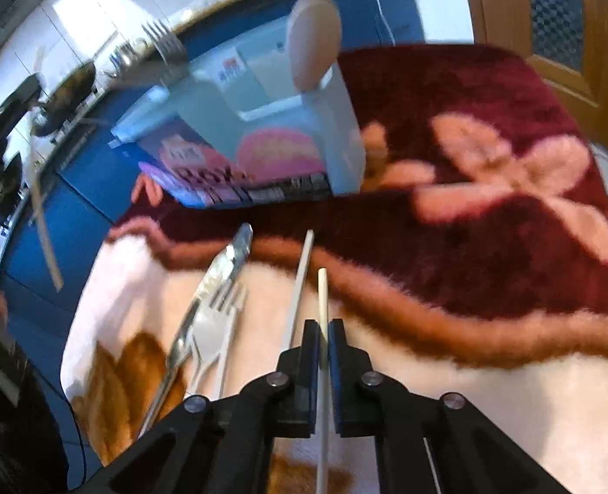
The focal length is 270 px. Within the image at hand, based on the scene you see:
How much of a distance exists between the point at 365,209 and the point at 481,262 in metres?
0.07

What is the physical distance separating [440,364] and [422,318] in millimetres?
24

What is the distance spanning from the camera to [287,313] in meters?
0.14

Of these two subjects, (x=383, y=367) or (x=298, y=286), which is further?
(x=298, y=286)

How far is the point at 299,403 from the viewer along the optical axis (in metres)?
0.07

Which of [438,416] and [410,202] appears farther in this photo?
[410,202]

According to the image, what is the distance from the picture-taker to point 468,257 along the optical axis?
116 millimetres

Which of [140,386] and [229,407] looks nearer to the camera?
[229,407]

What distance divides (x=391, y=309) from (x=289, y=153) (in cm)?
10.2

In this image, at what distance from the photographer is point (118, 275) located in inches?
9.97

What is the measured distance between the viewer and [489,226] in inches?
4.59

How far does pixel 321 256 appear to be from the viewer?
0.15 m

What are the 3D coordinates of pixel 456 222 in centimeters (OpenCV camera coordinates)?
(8.2, -1.4, 12.6)

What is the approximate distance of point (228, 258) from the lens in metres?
0.18

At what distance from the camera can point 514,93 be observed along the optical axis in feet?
0.53

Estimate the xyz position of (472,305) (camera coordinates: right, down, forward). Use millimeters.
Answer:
(78, 27, 104)

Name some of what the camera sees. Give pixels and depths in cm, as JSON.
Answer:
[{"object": "box", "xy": [276, 132], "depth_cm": 13.5}, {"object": "fork", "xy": [215, 327], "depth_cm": 15.1}, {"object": "wooden spoon", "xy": [313, 48], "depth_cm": 8.3}, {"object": "knife", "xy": [228, 262], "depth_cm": 17.4}]

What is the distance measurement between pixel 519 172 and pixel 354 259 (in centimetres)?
14.0
